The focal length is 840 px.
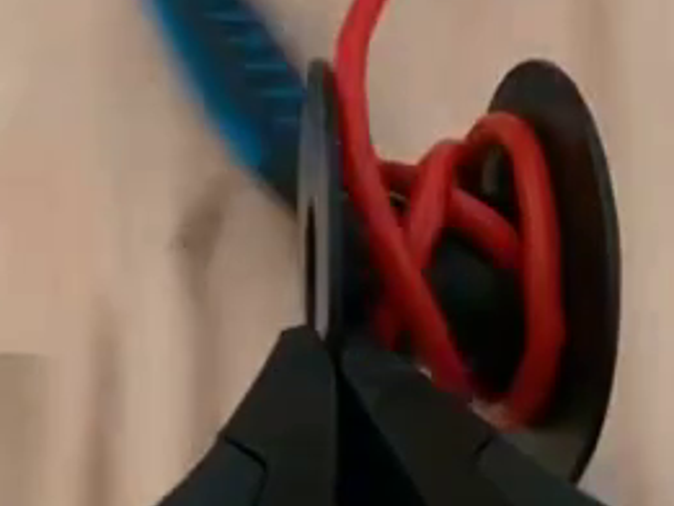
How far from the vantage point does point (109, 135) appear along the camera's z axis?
28.9cm

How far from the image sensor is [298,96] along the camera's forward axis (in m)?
0.251

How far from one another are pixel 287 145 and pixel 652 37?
4.75 inches

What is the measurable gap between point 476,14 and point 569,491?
0.777 feet

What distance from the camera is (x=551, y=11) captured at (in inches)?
10.93

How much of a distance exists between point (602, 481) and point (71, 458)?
16.0 centimetres

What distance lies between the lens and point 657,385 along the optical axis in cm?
24.7

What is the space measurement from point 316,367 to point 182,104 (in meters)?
0.214

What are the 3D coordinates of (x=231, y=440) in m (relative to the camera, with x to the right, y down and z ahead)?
(-0.010, 0.016, 0.073)

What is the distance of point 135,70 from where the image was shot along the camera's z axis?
0.294m

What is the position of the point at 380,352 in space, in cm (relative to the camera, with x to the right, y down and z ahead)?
(0.5, 1.1, 9.6)

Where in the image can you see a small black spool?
(590,264)

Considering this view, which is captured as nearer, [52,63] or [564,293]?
[564,293]

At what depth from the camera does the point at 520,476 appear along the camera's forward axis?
0.069 metres

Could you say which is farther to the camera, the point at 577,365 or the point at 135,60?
the point at 135,60

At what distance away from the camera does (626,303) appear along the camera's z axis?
253 mm

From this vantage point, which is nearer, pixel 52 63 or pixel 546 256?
pixel 546 256

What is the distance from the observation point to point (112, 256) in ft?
0.910
